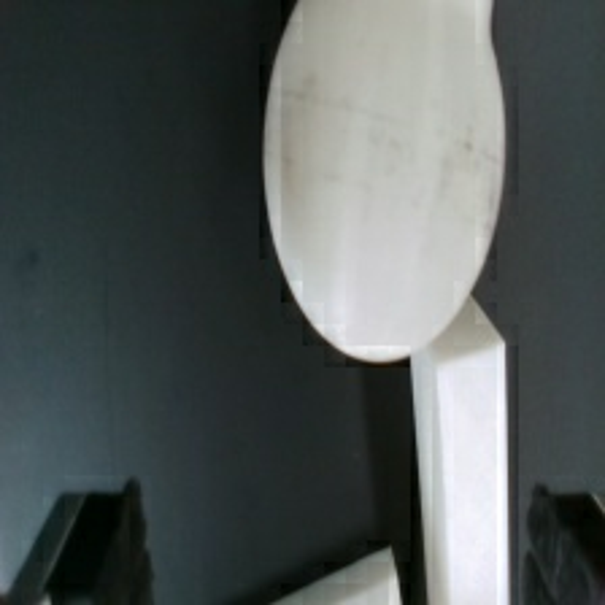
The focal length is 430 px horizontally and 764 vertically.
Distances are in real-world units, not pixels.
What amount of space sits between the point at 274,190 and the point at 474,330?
2.74 inches

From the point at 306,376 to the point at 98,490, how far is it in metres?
0.081

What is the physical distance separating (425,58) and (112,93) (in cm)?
9.8

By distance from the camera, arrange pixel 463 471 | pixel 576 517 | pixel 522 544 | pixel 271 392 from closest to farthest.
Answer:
pixel 576 517, pixel 463 471, pixel 271 392, pixel 522 544

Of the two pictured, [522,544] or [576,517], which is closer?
[576,517]

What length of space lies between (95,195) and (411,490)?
13.0 cm

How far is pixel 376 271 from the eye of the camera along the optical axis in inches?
3.62

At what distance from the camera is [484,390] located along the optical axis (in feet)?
0.418

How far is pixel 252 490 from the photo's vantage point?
165mm

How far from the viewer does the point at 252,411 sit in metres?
0.158

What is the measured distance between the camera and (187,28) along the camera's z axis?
13.2 cm

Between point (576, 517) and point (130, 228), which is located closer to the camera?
point (576, 517)

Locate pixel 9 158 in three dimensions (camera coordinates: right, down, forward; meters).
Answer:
(-0.094, -0.025, 0.135)

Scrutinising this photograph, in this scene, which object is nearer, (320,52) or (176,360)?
(320,52)

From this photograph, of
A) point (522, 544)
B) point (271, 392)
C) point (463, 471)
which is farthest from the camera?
point (522, 544)

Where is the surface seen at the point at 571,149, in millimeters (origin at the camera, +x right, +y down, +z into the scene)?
(91, -29, 148)

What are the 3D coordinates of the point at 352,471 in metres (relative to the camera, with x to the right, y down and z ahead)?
(0.018, 0.038, 0.166)

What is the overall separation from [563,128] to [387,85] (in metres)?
0.095

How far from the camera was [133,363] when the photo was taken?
0.151 meters

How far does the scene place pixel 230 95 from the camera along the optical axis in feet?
0.447

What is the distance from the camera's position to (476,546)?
0.140 meters

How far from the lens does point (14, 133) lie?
0.439 feet

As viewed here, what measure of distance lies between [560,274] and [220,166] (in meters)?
0.124
